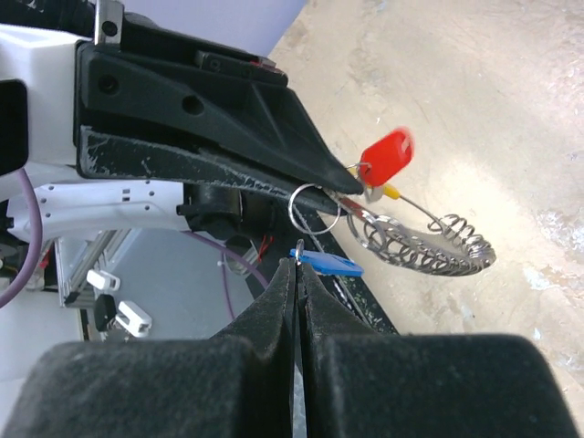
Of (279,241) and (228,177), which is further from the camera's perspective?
(279,241)

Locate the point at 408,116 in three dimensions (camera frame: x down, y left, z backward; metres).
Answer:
(-0.132, -0.135, -0.438)

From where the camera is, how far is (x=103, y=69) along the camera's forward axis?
13.9 cm

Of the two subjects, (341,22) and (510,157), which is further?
(341,22)

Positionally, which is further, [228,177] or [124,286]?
[124,286]

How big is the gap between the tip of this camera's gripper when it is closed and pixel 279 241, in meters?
0.37

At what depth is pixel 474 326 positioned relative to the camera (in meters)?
0.35

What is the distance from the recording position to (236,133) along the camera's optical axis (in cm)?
15.5

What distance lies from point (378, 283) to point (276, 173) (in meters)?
0.29

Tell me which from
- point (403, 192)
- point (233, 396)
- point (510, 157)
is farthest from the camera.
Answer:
point (403, 192)

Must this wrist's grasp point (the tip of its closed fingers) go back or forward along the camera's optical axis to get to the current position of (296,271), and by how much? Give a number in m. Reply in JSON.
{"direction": "back", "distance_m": 0.027}

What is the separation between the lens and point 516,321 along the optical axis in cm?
32.6

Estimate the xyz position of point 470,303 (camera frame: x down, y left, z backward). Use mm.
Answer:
(79, -171, -353)

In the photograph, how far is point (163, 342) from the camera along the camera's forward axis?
0.03 meters

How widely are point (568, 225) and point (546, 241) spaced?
0.02 m

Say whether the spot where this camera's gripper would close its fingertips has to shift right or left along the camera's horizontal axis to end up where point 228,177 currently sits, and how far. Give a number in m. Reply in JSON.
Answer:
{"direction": "left", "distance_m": 0.031}

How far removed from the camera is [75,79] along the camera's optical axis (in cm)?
15.2

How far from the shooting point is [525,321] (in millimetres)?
321

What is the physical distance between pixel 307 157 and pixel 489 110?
305 mm

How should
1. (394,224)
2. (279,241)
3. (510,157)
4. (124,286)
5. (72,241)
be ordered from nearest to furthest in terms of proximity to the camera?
(394,224), (510,157), (279,241), (124,286), (72,241)

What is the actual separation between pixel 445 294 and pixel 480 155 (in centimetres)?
15.0

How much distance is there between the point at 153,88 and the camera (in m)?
0.15

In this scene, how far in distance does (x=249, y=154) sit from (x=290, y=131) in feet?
0.12

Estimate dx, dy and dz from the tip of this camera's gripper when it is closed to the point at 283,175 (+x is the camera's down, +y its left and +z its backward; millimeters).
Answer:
(-38, 5, -12)

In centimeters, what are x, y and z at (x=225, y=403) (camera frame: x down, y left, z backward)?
(1.6, 0.6, -3.1)

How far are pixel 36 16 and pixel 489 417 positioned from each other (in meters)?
0.25

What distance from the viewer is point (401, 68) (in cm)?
45.6
